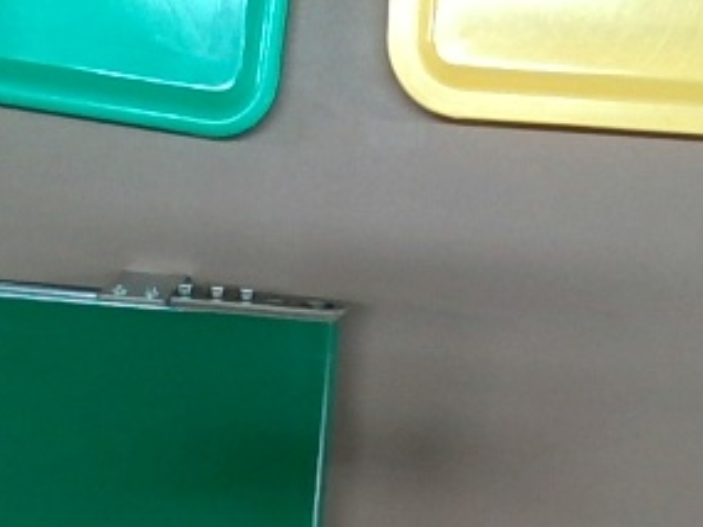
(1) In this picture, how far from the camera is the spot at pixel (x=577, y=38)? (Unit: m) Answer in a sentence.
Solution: The distance between the lens and the spot at pixel (x=577, y=38) is 0.488 meters.
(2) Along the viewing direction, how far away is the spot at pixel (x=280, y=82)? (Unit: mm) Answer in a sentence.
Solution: The distance from the camera to the spot at pixel (x=280, y=82) is 496 millimeters.
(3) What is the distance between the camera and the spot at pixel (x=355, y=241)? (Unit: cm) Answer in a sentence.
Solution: From the viewpoint of this photo, the spot at pixel (x=355, y=241) is 50.8 centimeters away.
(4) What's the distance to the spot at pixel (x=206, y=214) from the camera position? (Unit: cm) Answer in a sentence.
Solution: The camera sees the spot at pixel (x=206, y=214) at a depth of 50.7 centimeters.
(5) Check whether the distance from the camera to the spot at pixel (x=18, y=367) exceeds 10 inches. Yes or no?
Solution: Yes.
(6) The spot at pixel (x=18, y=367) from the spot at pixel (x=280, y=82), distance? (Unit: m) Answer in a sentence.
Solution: The actual distance between the spot at pixel (x=18, y=367) and the spot at pixel (x=280, y=82) is close to 0.190 meters.
